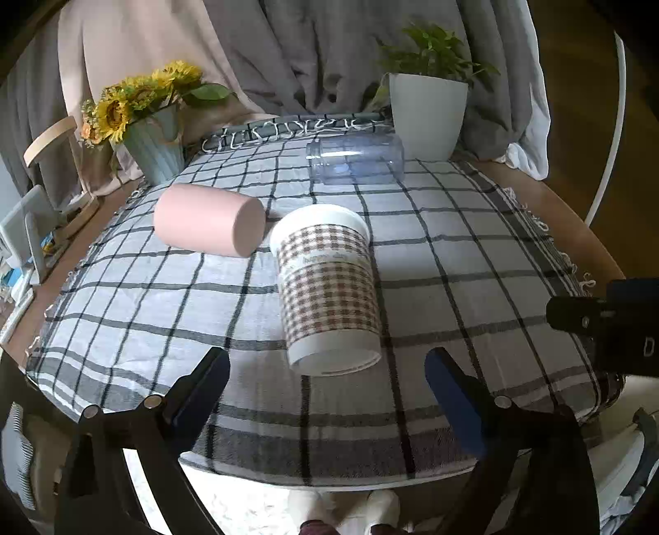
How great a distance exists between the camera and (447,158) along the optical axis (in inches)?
14.92

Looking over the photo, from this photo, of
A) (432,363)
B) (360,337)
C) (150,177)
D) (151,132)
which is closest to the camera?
(432,363)

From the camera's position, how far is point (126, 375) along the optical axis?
0.494 ft

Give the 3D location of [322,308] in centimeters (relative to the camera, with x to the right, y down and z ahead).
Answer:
(-0.2, 1.4, 12.4)

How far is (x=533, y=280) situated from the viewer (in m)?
0.183

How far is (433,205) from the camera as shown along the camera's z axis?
274mm

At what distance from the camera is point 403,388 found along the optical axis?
0.459 feet

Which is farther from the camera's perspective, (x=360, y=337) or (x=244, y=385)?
(x=244, y=385)

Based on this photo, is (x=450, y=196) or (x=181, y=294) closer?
(x=181, y=294)

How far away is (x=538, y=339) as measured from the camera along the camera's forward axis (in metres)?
0.144

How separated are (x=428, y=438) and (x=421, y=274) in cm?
13.0

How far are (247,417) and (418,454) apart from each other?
0.103 meters

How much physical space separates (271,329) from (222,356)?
0.270 ft

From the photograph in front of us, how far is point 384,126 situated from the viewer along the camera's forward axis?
48.1 cm

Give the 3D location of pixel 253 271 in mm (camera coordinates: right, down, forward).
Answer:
(-65, -7, 221)

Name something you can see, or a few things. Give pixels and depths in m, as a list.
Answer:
- white plant pot (428, 116): 0.317 m
- checked cloth (474, 230): 0.237 m

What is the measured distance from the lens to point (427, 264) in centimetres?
20.9

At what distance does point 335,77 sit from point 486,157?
343 mm
